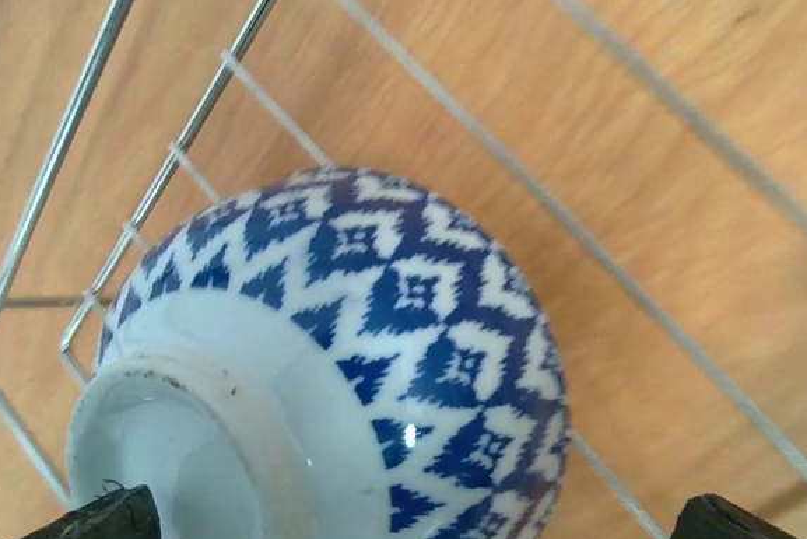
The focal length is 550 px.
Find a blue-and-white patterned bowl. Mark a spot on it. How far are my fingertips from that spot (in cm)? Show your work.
Where the fingertips would meet: at (414, 523), depth ≈ 9.5 cm
Blue-and-white patterned bowl: at (326, 382), depth ≈ 8.9 cm
Ahead = object depth - fingertip depth = 8.9 - 9.5 = -0.6 cm
Right of the fingertips ≈ -1.4 cm
Down from the fingertips ≈ -2.5 cm
Total distance = √(ahead² + right² + down²) = √((-0.6)² + (-1.4)² + (-2.5)²) = 2.9 cm
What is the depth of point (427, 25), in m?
0.142
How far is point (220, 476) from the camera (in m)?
0.089
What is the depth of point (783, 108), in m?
0.114
